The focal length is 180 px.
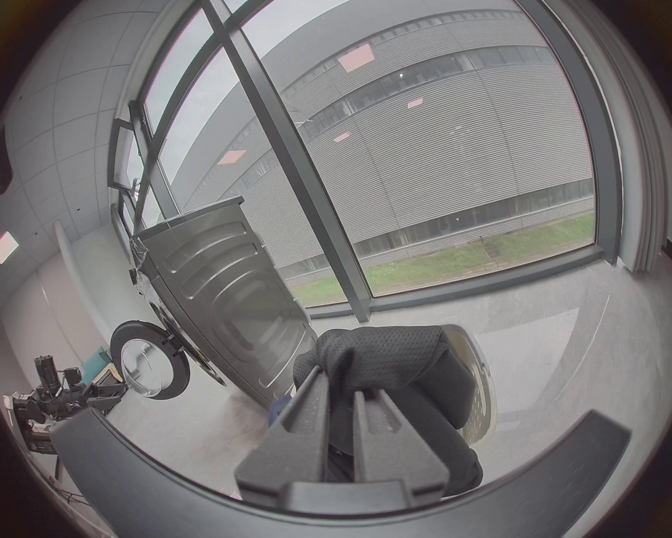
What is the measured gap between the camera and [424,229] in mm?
811

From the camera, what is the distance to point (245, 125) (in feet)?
2.58

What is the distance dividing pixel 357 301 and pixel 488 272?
2.384 ft

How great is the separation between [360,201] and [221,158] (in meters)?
0.95

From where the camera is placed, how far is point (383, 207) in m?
0.83

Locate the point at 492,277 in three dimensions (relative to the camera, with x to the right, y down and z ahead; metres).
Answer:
(0.794, 0.046, 0.749)

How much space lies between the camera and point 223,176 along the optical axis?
1.01m

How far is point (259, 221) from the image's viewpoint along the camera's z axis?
3.641 ft

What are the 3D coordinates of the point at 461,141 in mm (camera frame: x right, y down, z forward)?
(518, -524, 563)

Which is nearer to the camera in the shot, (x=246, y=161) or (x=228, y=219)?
(x=228, y=219)

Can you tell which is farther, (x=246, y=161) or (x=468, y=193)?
(x=246, y=161)

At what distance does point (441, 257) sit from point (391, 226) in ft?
0.98

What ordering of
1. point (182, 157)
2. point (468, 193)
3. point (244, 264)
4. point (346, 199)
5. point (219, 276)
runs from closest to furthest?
1. point (219, 276)
2. point (244, 264)
3. point (468, 193)
4. point (346, 199)
5. point (182, 157)

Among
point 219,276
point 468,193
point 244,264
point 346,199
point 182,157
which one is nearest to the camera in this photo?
point 219,276

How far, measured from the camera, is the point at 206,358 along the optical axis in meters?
0.41

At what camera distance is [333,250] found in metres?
0.86

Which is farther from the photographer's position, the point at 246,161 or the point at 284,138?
the point at 246,161

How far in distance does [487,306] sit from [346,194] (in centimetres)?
86.3

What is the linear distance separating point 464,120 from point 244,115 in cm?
110.0

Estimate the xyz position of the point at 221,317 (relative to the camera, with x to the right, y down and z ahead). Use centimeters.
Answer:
(-33.5, 14.3, 46.7)

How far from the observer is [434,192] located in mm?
714

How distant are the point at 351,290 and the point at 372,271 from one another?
0.18m

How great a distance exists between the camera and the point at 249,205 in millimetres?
1065
